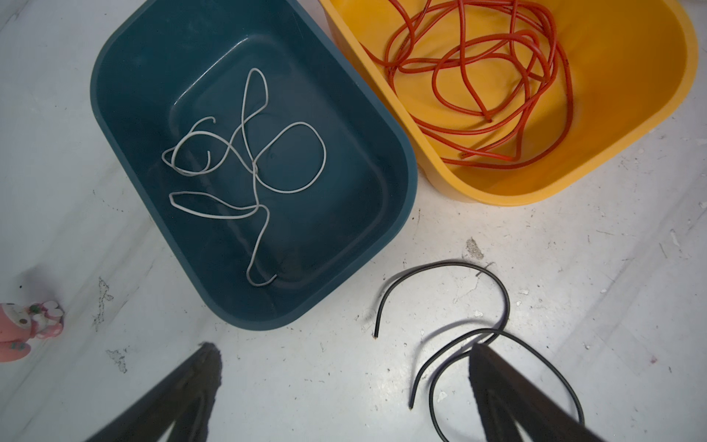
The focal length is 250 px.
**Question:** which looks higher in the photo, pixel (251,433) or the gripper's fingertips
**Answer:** The gripper's fingertips

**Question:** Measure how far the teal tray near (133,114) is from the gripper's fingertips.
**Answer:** About 24.9 cm

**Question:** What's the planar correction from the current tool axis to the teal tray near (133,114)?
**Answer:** Left: 17.6 cm, up: 6.6 cm

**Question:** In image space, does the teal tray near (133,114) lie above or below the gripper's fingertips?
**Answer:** Above

